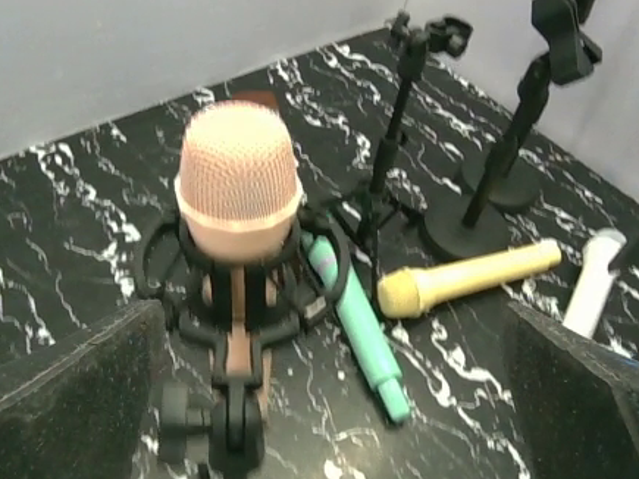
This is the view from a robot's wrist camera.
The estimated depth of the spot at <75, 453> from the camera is 10.1 cm.
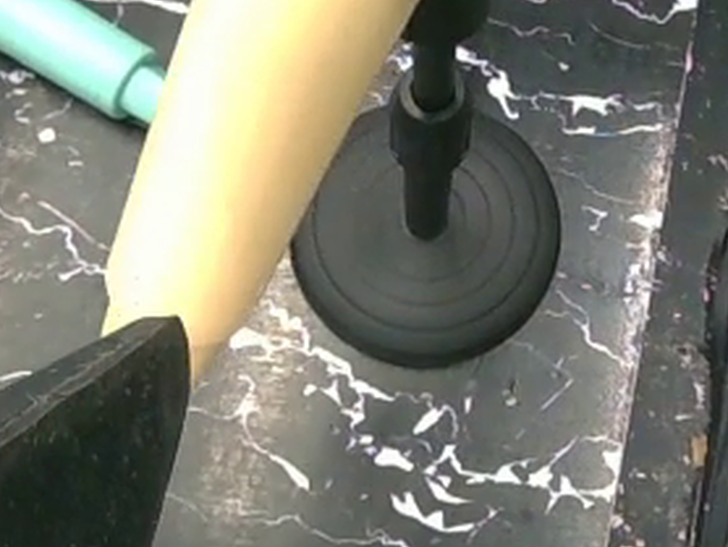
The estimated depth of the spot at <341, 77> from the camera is 16.0 cm.
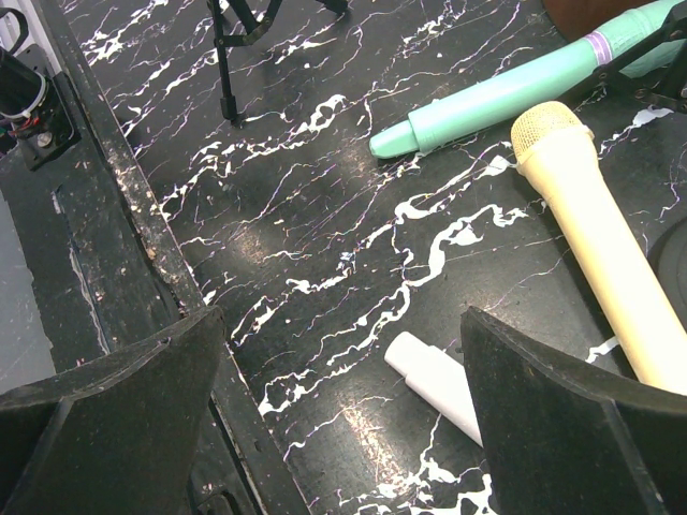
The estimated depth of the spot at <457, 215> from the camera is 31.7 cm.
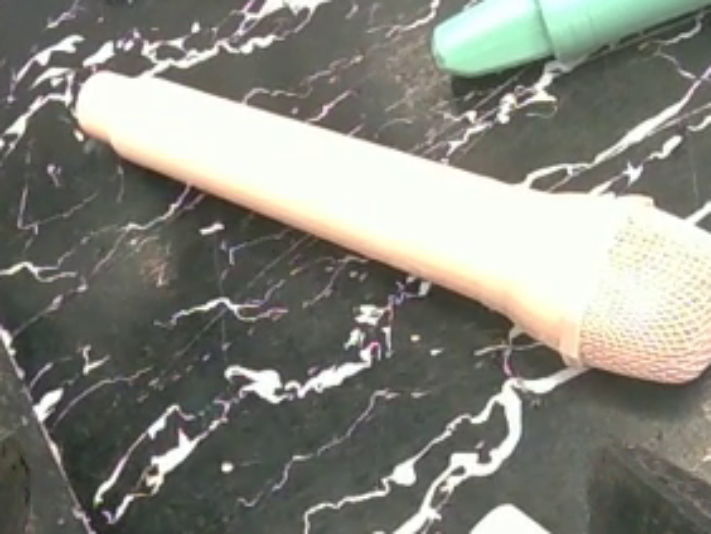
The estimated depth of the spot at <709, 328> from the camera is 25.3 cm.
